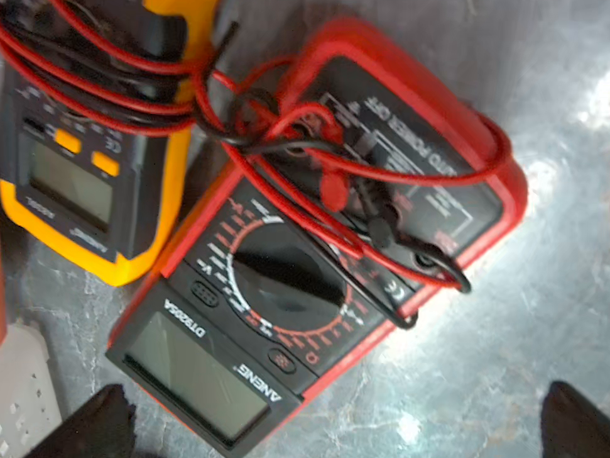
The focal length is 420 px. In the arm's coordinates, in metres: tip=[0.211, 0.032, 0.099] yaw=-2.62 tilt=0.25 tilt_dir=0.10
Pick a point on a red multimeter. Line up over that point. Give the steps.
Red multimeter: pixel (308, 244)
Spot straight below the gripper: (371, 260)
Offset right in the image: about -0.023 m
Offset up in the image: about 0.004 m
Image right, in the arm's axes = (cos(yaw), sin(yaw)) = (cos(-2.62), sin(-2.62)) = (-0.867, -0.498)
Image up, in the arm's axes = (-sin(yaw), cos(yaw)) = (0.498, -0.867)
Move = offset right * image right + offset up * image up = -0.023 * (-0.867, -0.498) + 0.004 * (0.498, -0.867) = (0.022, 0.008) m
New position = tip + move = (0.211, 0.032) + (0.022, 0.008) = (0.233, 0.040) m
Distance to move = sqrt(0.022^2 + 0.008^2) = 0.023 m
Already lined up (within 0.02 m)? 0.023 >= 0.02, so no
